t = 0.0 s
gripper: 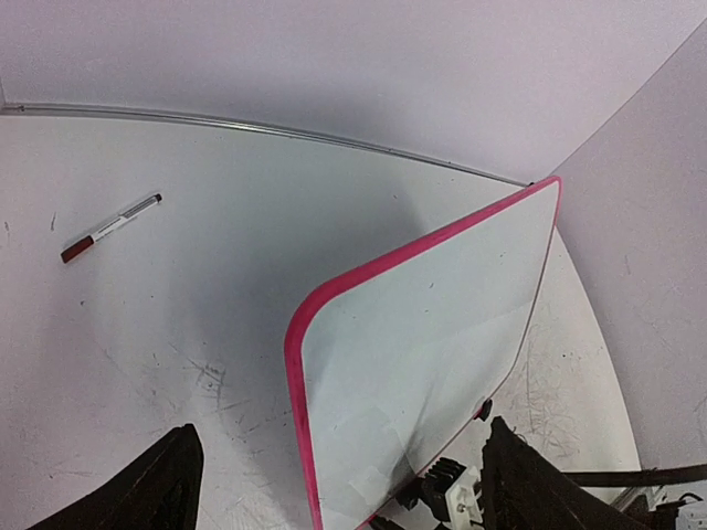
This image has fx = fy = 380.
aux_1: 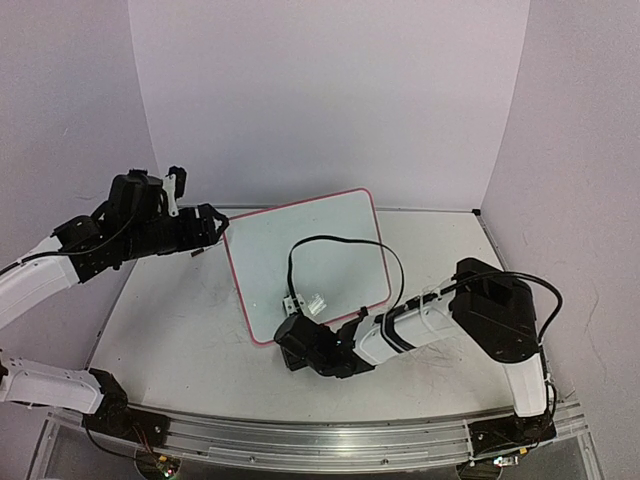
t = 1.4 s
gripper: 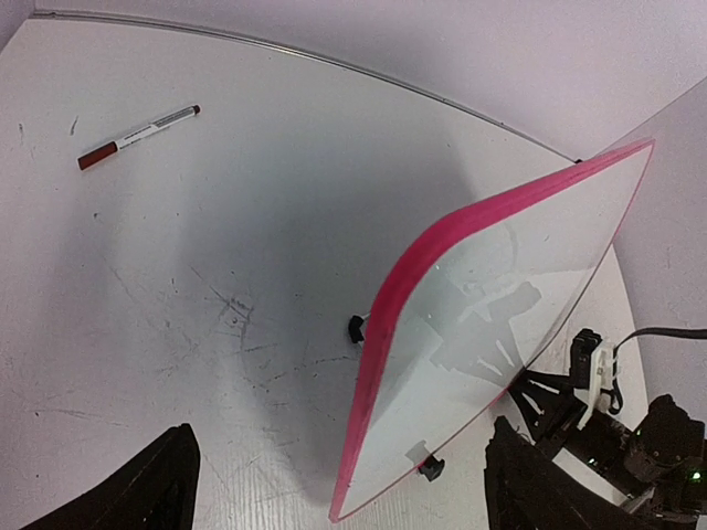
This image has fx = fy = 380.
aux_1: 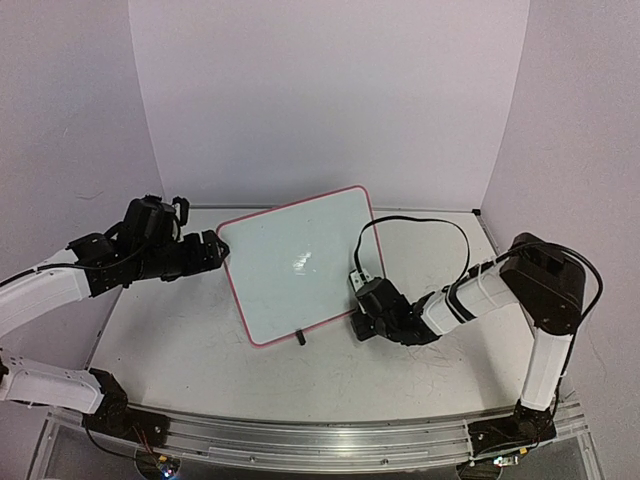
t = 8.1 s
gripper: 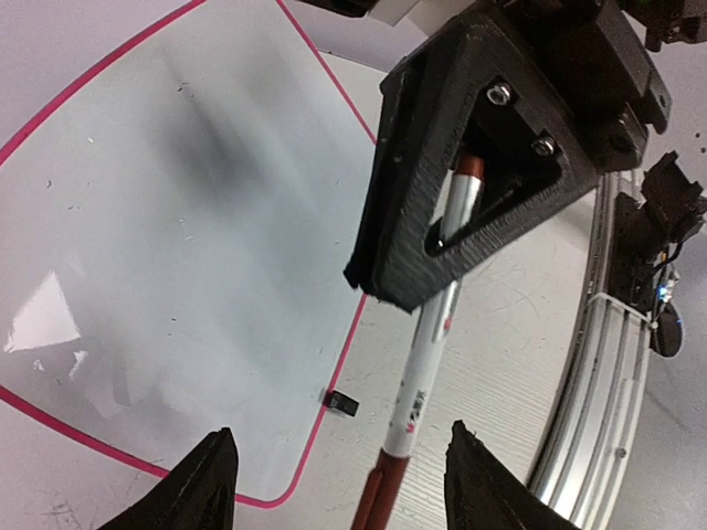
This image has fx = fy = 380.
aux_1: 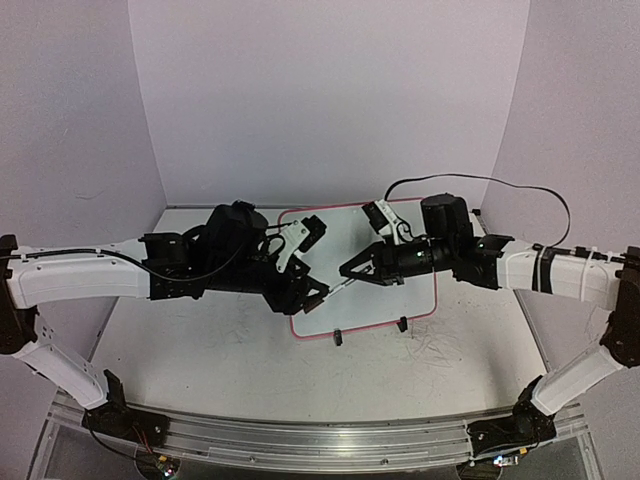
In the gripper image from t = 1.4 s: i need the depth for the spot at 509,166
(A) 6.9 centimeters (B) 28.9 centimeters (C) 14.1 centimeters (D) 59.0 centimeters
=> (D)
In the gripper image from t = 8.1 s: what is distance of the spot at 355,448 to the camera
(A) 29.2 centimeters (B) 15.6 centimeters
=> (A)
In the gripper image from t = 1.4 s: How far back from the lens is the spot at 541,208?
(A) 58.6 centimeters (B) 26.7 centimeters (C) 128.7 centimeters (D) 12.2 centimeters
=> (D)
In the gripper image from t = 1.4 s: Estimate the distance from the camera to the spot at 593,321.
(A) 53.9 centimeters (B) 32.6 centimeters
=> (A)
